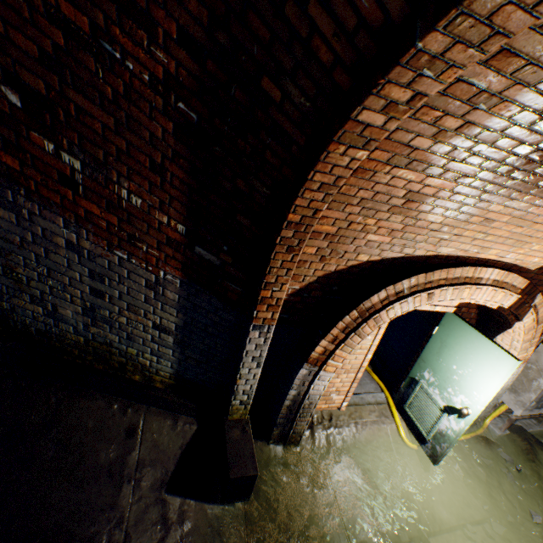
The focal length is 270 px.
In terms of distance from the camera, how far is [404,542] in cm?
345

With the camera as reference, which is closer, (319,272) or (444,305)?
(319,272)

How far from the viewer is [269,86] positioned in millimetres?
1592

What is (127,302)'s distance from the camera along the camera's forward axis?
266 centimetres

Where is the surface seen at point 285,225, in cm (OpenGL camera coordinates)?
(11, 38, -223)

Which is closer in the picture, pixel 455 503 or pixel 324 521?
pixel 324 521

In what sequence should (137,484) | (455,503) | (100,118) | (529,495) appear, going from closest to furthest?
(100,118) → (137,484) → (455,503) → (529,495)

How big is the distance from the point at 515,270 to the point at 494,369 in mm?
1302

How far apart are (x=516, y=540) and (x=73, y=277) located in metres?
6.47

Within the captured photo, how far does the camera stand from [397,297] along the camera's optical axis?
3.08 m

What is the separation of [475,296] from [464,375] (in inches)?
50.2

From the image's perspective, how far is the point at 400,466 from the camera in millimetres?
4230

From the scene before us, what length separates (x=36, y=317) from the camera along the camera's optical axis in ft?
8.29

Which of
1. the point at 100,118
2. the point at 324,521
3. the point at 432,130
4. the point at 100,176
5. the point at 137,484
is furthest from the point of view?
the point at 324,521

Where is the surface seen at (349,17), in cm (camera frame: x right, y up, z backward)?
(34, 111, -118)

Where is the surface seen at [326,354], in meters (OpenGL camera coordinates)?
(0.65, -0.99, -3.24)

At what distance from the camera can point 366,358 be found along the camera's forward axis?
4.12 metres

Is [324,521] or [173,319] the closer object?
[173,319]

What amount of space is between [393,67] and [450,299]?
291 centimetres

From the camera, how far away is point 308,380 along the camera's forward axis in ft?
11.1

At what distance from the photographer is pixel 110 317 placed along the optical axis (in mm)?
2697

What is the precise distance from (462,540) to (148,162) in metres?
5.97

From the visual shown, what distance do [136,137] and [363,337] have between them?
9.69 feet
